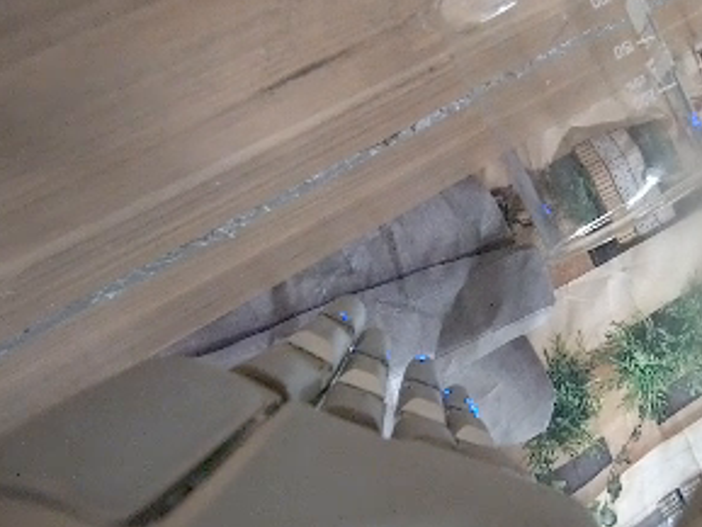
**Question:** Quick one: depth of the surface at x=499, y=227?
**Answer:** 582mm

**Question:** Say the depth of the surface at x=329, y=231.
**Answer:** 459mm

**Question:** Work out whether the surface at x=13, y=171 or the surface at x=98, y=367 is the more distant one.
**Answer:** the surface at x=98, y=367

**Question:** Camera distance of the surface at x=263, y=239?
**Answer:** 372mm

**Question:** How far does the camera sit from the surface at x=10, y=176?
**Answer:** 173mm

